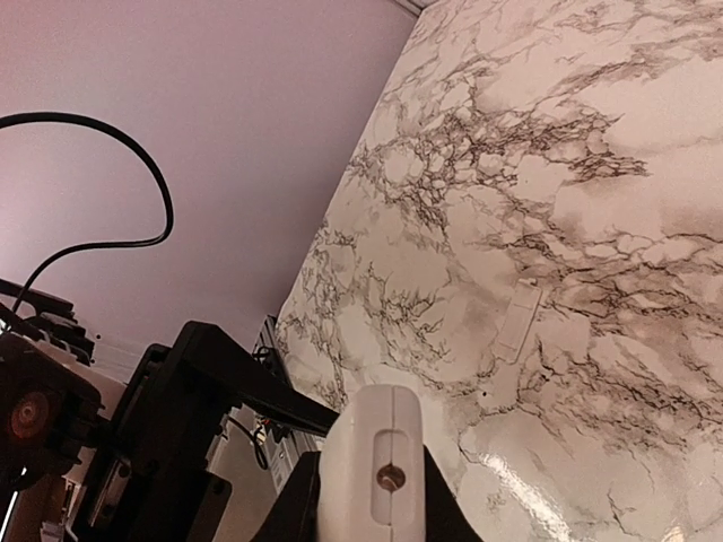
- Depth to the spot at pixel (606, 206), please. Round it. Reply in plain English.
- That's 22 cm.
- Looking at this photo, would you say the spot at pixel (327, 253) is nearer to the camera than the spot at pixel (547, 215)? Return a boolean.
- false
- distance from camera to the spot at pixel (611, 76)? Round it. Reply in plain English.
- Its depth is about 23 cm.
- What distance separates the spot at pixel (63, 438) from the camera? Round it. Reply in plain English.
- Approximately 9 cm.
